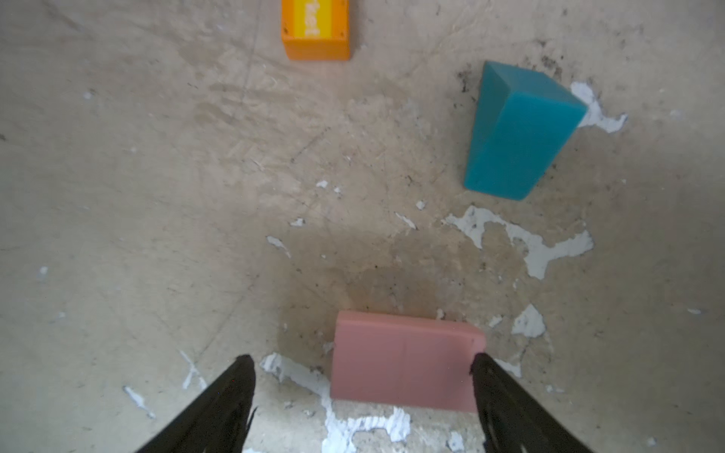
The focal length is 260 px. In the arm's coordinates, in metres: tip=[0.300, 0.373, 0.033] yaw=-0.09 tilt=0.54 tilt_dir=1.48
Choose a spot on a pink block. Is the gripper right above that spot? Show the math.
Pink block: at (401, 359)
Where the gripper would land: (358, 363)
Error right in the picture ≈ 0.017 m
Error up in the picture ≈ 0.001 m
Picture right, in the arm's axes = (cos(yaw), sin(yaw)) = (cos(-0.09), sin(-0.09)) = (0.996, -0.090)
Picture up, in the arm's axes = (-sin(yaw), cos(yaw)) = (0.090, 0.996)
Move = error right × picture right + error up × picture up = 0.017 × (0.996, -0.090) + 0.001 × (0.090, 0.996) = (0.017, -0.001) m
New position = tip + move = (0.300, 0.373) + (0.017, -0.001) = (0.317, 0.372) m
Distance to move = √(0.017² + (-0.001)²) = 0.017 m
Lined up (within 0.02 m)? 0.017 < 0.02, so yes
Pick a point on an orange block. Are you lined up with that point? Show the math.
Orange block: at (315, 21)
Where the gripper would land: (358, 363)
Error right in the picture ≈ -0.018 m
Error up in the picture ≈ 0.129 m
Picture right, in the arm's axes = (cos(yaw), sin(yaw)) = (cos(-0.09), sin(-0.09)) = (0.996, -0.090)
Picture up, in the arm's axes = (-sin(yaw), cos(yaw)) = (0.090, 0.996)
Move = error right × picture right + error up × picture up = -0.018 × (0.996, -0.090) + 0.129 × (0.090, 0.996) = (-0.006, 0.130) m
New position = tip + move = (0.300, 0.373) + (-0.006, 0.130) = (0.294, 0.503) m
Distance to move = √((-0.006)² + 0.130²) = 0.130 m
Lined up (within 0.02 m)? 0.130 ≥ 0.02, so no
